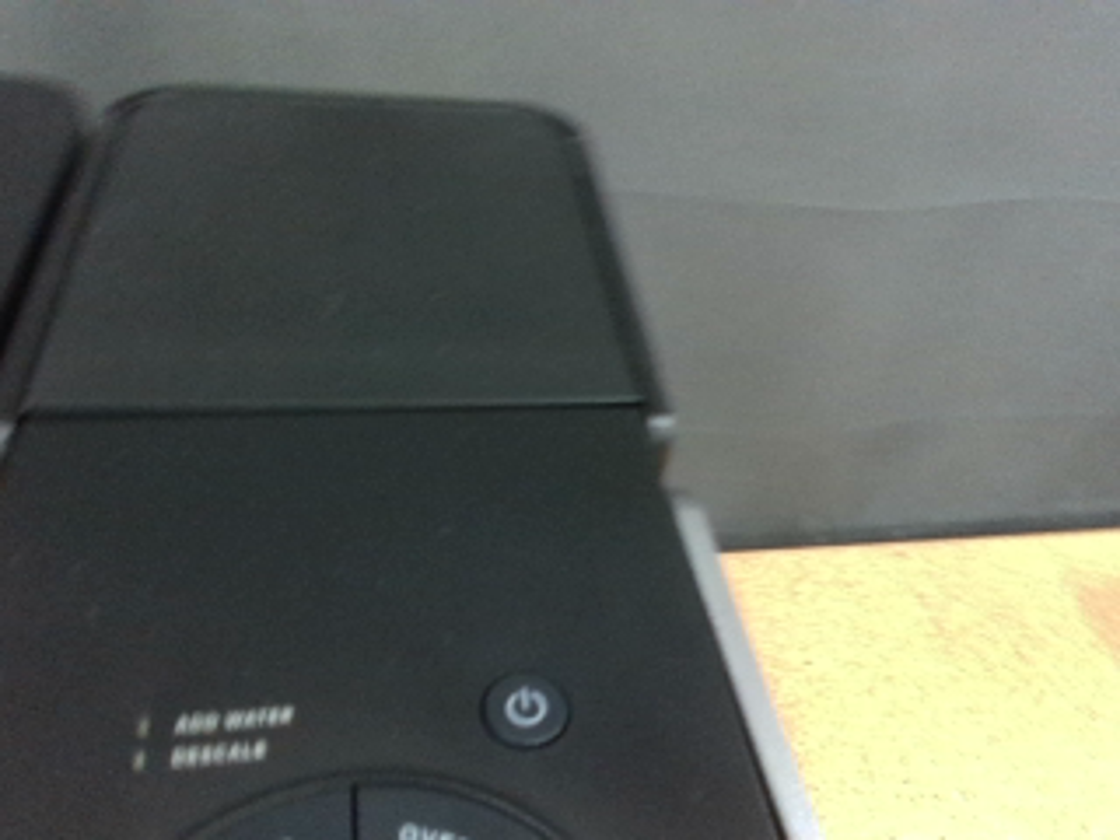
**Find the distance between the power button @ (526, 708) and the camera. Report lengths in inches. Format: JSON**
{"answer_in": 5.9}

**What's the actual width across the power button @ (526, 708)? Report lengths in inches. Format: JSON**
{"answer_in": 0.5}

